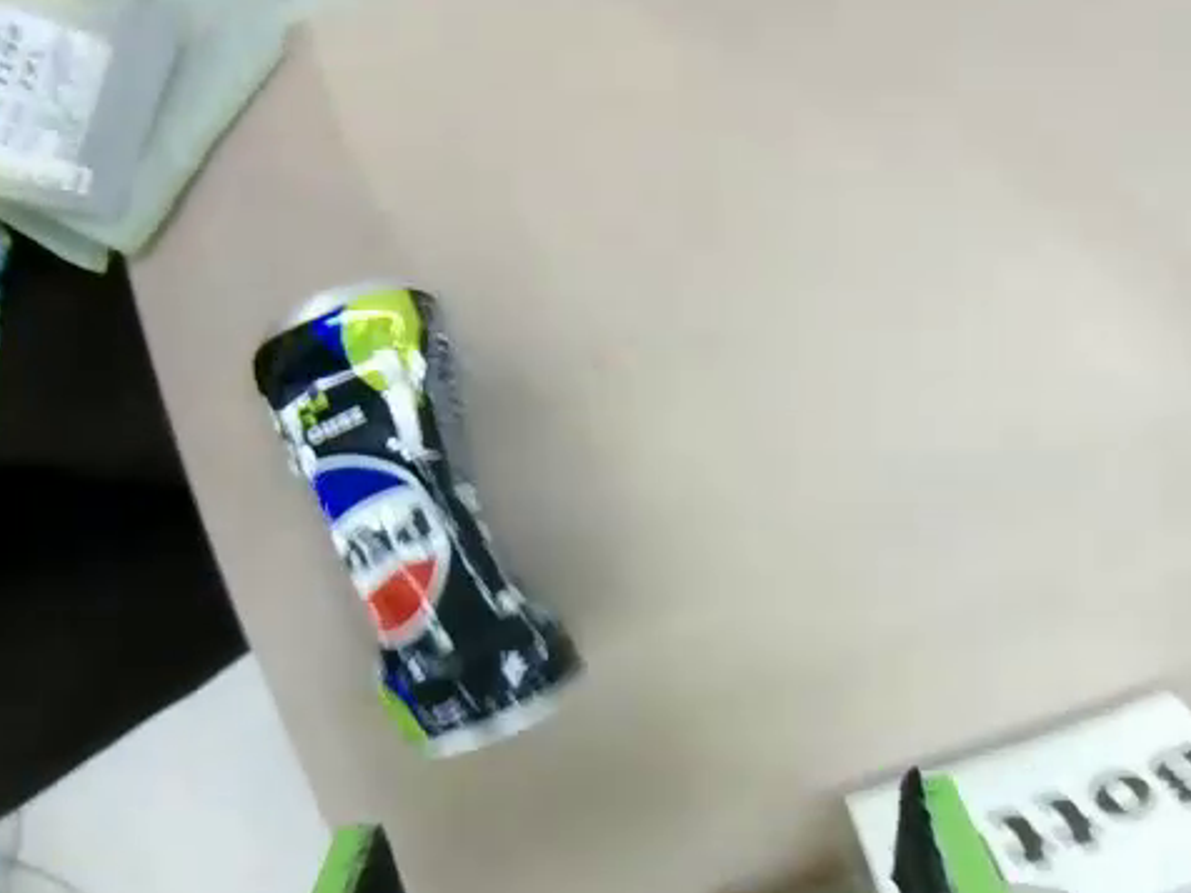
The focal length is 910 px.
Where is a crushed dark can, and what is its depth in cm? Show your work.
Location: (404, 529)
Edge pixels: (328, 298), (505, 737)
Size in the image = sqrt((505 - 328)**2 + (737 - 298)**2) = 473 px
True size ~ 11.3 cm
Distance from the camera = focal length * true size / size in the image = 910 * 11.3 / 473 = 21.7 cm
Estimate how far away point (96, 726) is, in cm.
36.7
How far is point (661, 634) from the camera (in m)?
0.257
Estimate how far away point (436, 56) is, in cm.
24.2
